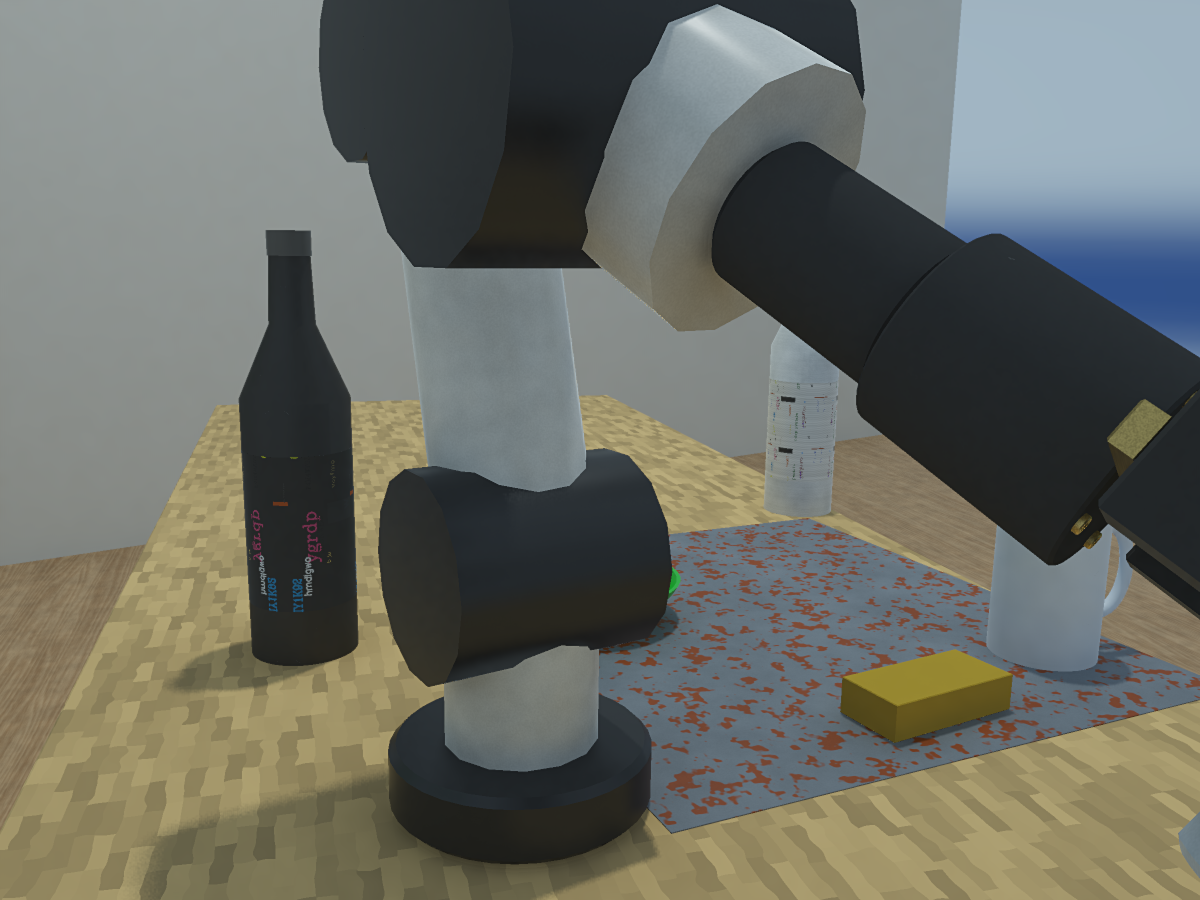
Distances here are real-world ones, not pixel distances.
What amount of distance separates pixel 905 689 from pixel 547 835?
10.45 inches

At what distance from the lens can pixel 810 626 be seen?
823mm

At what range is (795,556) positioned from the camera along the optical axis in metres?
1.009

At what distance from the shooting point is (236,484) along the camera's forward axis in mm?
1273

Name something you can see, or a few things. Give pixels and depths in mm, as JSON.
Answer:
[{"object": "mug", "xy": [1053, 603], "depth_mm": 735}, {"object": "block", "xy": [925, 694], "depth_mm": 642}]

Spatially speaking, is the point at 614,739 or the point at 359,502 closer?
the point at 614,739

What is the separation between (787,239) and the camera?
10.26 inches

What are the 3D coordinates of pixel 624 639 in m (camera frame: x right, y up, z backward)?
(0.013, -0.098, -0.541)

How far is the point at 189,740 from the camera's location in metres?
0.623

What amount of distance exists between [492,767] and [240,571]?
0.501 meters

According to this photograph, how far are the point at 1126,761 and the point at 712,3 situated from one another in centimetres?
53.2

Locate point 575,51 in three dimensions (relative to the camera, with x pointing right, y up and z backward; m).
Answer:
(-0.006, 0.098, -0.256)

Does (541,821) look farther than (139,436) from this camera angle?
No

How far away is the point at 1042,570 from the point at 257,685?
548 mm

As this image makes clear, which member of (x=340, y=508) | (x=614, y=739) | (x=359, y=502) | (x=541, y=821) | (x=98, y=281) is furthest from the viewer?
(x=98, y=281)

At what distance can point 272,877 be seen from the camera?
1.609 ft

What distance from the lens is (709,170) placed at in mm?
262

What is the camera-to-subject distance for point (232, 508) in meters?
1.159
